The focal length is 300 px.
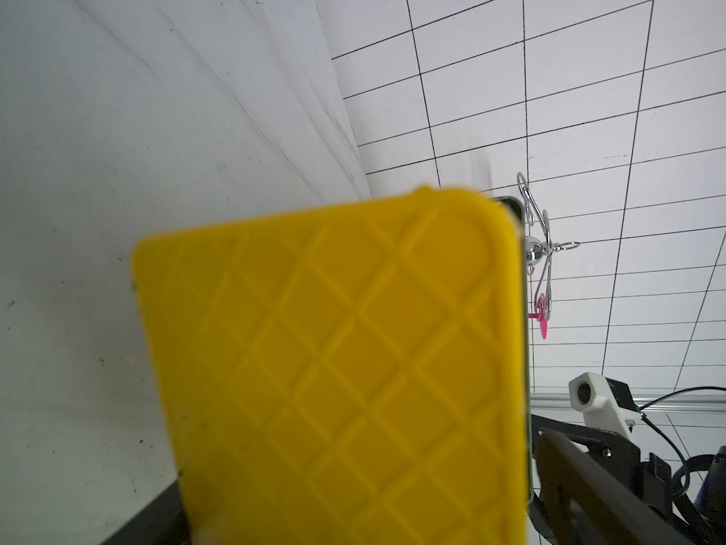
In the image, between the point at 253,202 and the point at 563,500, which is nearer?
the point at 563,500

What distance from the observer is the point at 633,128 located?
1.496ft

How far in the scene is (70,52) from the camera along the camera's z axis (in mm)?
180

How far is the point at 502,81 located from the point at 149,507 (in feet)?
1.961

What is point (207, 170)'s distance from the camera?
0.259 metres

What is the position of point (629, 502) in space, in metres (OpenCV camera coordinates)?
(0.061, 0.049, 0.066)

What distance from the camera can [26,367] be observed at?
0.154 meters

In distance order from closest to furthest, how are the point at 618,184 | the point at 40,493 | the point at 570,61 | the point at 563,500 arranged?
the point at 563,500 < the point at 40,493 < the point at 570,61 < the point at 618,184

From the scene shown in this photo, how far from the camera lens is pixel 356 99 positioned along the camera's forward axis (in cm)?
54.5

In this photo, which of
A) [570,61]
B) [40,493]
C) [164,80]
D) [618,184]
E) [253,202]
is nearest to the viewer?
[40,493]

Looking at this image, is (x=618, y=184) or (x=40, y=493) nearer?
(x=40, y=493)

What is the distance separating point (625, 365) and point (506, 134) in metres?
0.604

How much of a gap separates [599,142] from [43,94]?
646 millimetres

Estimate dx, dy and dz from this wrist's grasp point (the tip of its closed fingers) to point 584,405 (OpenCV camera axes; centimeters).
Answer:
(19.2, 6.0, 16.6)

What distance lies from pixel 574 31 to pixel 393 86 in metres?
0.270

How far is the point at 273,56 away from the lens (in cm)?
36.0

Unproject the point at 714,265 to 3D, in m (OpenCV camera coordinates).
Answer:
(0.654, -0.013, 0.528)

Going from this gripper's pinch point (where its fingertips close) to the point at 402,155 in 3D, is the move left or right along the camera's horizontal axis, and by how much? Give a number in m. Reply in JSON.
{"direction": "right", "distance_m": 0.072}

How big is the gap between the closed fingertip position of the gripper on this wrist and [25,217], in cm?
19.6

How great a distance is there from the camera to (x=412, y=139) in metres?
0.560

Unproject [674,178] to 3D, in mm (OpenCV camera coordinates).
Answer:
(514, -146, 474)

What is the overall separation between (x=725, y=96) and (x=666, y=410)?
26.38 inches

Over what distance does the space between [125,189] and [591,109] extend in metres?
0.603

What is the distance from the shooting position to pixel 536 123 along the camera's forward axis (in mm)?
496

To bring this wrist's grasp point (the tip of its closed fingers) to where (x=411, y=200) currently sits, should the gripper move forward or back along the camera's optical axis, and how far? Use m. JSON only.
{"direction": "back", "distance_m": 0.051}

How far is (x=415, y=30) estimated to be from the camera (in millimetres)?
474

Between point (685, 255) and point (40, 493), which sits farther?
point (685, 255)
